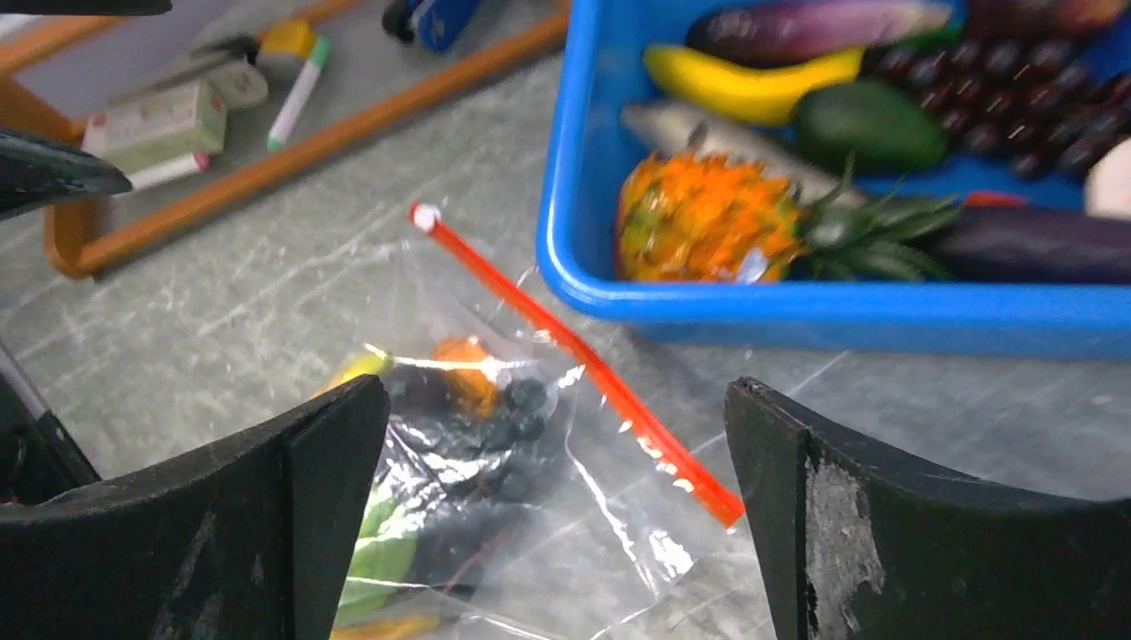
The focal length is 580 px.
Is it the bag or the red-orange zipper seen at <720, 500> that's farther from the camera? the bag
In the real world, how wide is the smooth green fruit seen at <858, 120>? 5.7cm
depth of the smooth green fruit seen at <858, 120> 35.7cm
What is the distance between the red-orange zipper seen at <720, 500> and the bag seen at <539, 526>, measured point to point? 14.5cm
